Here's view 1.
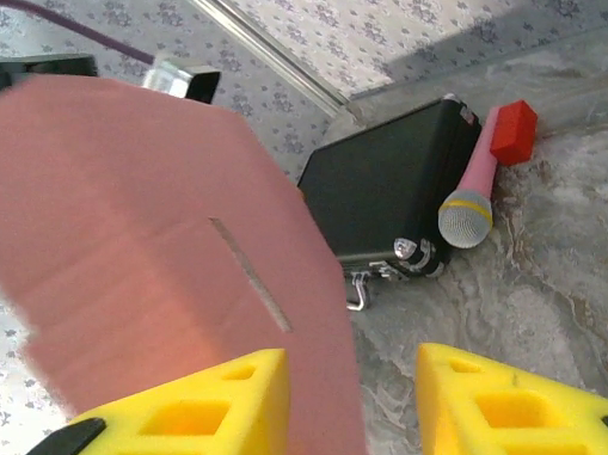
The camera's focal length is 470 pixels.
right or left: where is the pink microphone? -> Right.
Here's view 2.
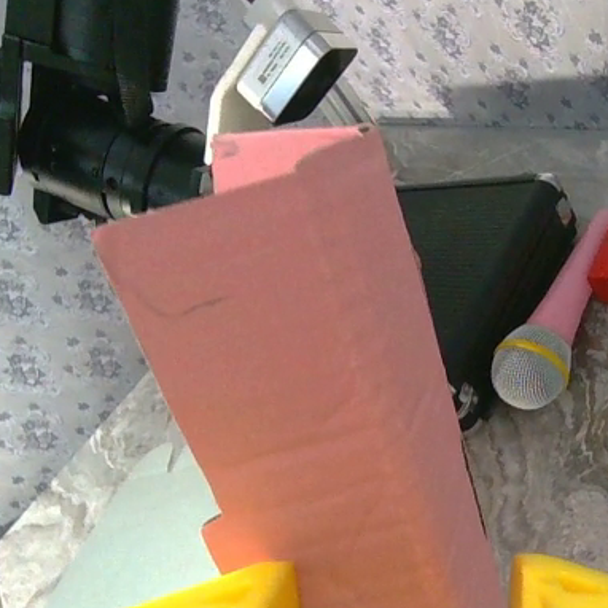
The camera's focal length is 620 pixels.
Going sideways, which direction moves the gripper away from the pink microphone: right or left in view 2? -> Left.
